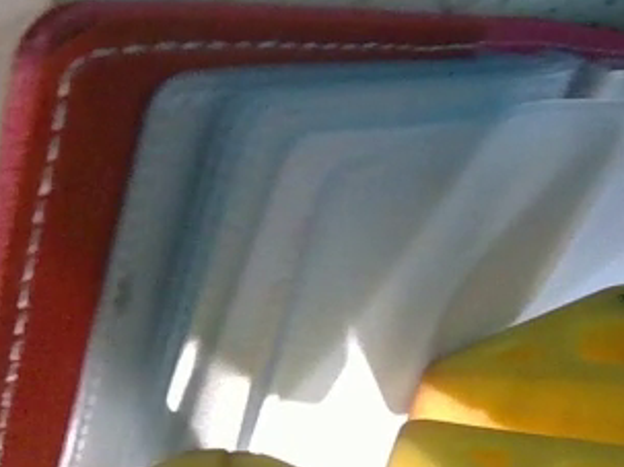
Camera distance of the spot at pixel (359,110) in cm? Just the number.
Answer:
8.1
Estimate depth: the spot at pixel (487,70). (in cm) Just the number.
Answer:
9.5
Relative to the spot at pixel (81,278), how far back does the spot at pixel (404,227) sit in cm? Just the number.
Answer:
2.6
